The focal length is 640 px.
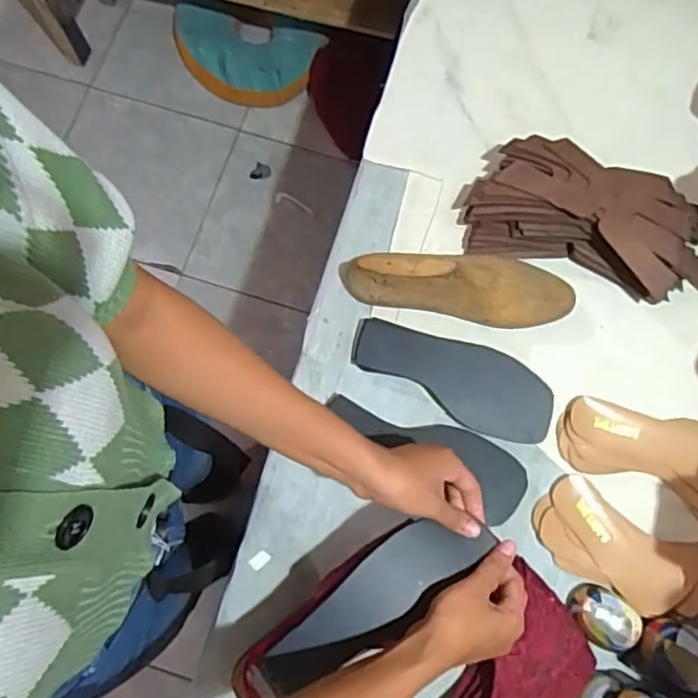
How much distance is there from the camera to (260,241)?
1511 millimetres

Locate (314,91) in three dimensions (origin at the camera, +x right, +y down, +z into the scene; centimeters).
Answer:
(-8.3, -62.6, 155.7)

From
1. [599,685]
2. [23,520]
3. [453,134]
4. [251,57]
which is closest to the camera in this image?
[23,520]

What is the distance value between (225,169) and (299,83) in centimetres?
27.1

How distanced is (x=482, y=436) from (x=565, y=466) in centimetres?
9.1

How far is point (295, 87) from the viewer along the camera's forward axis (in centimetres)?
154.8

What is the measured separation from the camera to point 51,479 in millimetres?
283

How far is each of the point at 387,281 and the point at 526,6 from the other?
41.1 cm

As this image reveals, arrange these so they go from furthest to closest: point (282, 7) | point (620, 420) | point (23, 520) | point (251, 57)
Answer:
point (251, 57) → point (282, 7) → point (620, 420) → point (23, 520)

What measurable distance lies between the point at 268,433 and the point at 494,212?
1.204 feet

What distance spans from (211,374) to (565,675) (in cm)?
42.2

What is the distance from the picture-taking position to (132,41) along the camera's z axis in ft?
5.058

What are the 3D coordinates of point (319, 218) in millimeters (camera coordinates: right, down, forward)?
(-71, -308, 1516)

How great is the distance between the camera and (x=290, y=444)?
48.0 centimetres

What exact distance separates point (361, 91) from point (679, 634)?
1.290 metres

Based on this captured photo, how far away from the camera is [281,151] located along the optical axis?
155.4 centimetres

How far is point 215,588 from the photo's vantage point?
130.8 cm

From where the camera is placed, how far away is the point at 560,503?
0.651m

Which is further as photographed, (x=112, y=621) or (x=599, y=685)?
(x=599, y=685)

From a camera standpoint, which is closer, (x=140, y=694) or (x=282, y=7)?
(x=140, y=694)

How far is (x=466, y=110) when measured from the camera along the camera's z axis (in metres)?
0.757

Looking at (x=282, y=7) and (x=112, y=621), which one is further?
(x=282, y=7)

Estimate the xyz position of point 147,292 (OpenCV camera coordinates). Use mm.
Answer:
(-132, -37, 420)
